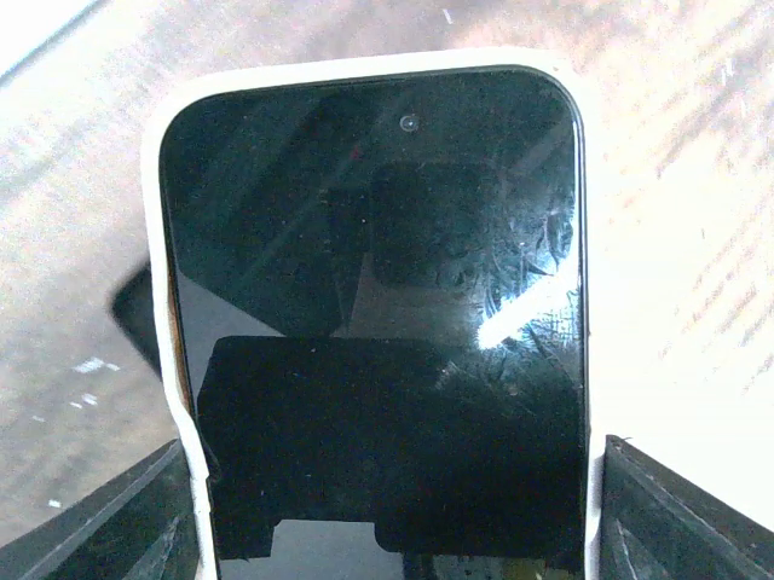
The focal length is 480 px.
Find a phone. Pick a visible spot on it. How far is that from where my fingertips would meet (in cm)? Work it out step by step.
Where the fingertips would meet: pixel (394, 466), depth: about 9.5 cm
Phone: pixel (367, 228), depth: about 7.7 cm
Ahead = object depth - fingertip depth = 7.7 - 9.5 = -1.8 cm
Right of the fingertips: about -0.5 cm
Down from the fingertips: about -4.5 cm
Total distance = sqrt(ahead^2 + right^2 + down^2) = sqrt((-1.8)^2 + (-0.5)^2 + (-4.5)^2) = 4.9 cm
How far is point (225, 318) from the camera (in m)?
0.081
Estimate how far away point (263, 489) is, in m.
0.082
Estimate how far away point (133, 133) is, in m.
0.325
